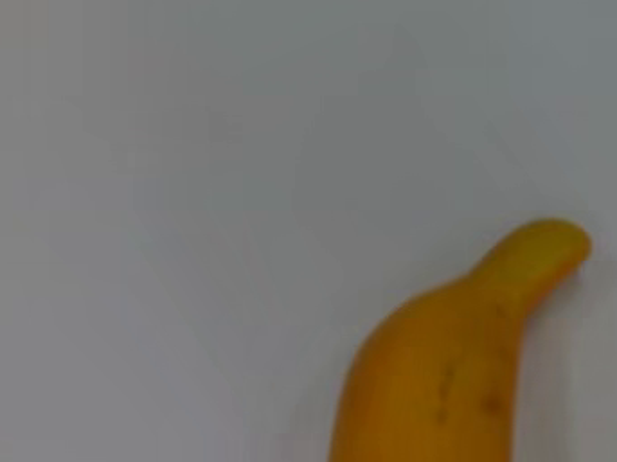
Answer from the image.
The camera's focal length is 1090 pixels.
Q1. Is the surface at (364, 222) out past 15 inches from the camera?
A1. no

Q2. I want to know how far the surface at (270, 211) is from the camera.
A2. 11.1 inches

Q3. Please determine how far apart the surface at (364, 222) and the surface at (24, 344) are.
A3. 3.6 inches

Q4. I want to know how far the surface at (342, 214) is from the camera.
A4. 11.0 inches

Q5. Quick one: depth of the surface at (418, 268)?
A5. 10.6 inches

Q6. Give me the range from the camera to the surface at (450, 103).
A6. 11.6 inches

